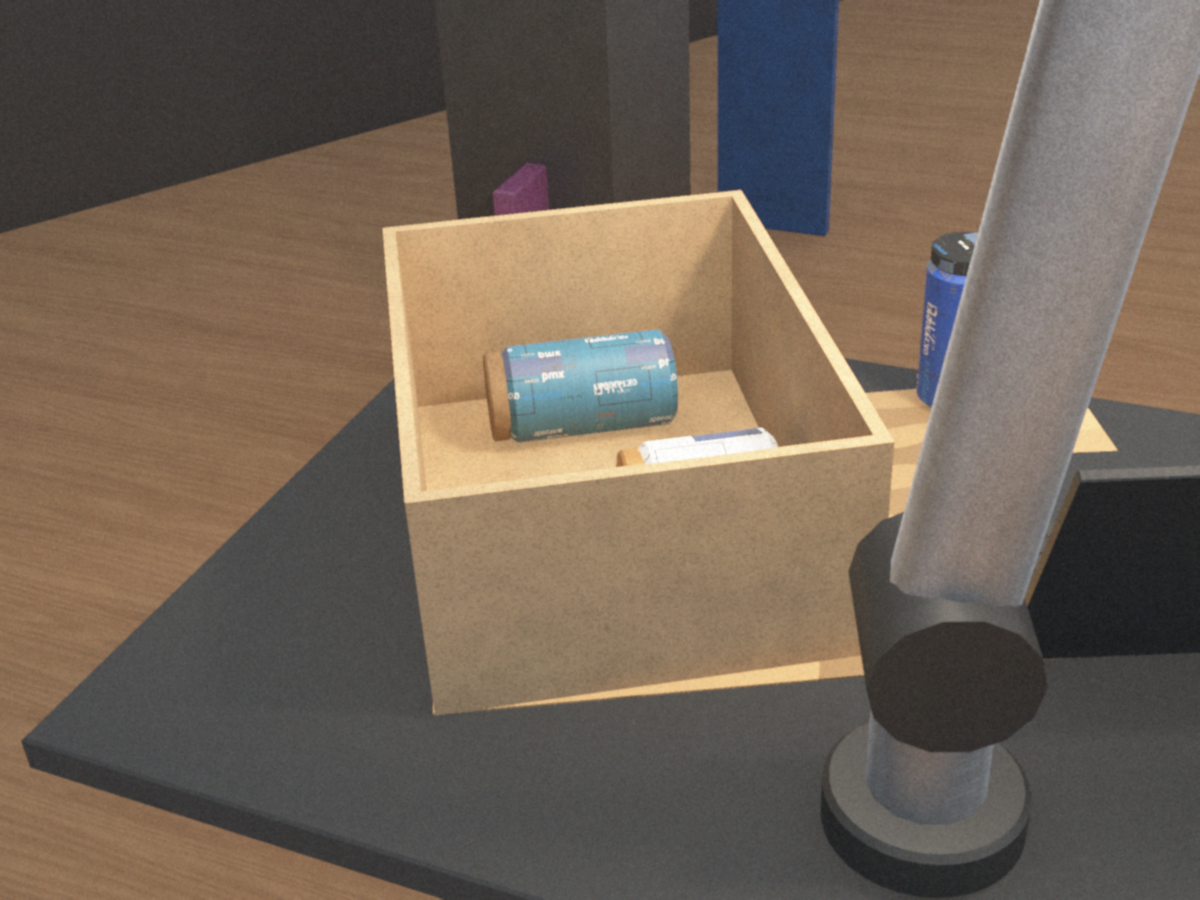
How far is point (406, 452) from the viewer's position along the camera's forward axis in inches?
36.08

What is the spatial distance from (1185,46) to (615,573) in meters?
0.470

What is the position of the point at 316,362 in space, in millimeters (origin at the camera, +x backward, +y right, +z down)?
(-2985, -575, -178)

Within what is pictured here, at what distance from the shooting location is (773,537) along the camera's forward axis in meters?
0.927

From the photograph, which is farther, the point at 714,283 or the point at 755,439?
the point at 714,283

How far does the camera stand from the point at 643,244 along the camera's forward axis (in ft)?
4.057

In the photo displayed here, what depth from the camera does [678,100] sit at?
2621 millimetres

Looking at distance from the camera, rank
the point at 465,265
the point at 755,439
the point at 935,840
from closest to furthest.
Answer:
the point at 935,840 < the point at 755,439 < the point at 465,265

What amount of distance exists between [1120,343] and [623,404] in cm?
199.5

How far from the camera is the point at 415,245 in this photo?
1.205 m

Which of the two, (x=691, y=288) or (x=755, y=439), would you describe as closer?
(x=755, y=439)

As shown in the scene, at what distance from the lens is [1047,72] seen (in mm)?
605

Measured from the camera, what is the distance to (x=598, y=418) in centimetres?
119.8

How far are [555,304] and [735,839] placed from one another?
538 mm

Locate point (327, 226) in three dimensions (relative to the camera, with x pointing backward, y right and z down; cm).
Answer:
(-354.8, -65.7, -53.9)

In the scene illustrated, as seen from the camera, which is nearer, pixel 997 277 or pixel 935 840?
pixel 997 277

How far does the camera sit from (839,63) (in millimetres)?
4377

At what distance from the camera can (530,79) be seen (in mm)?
2361

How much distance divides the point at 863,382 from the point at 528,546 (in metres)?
0.497

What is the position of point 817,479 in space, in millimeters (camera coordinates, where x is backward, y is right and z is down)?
(-908, 134, 18)

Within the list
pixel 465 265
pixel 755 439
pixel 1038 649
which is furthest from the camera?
pixel 465 265

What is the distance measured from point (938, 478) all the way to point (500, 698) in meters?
0.370

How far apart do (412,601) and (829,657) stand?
0.302 metres
